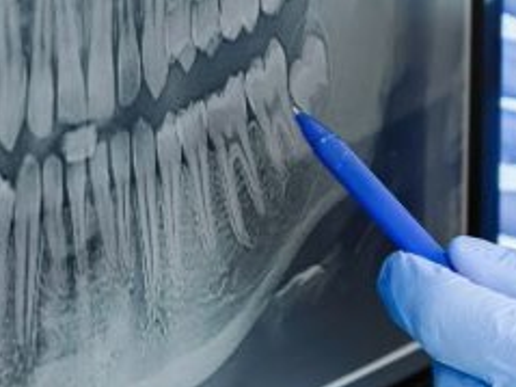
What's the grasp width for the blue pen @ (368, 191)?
0.3 inches
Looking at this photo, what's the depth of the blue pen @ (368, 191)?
28.6 inches
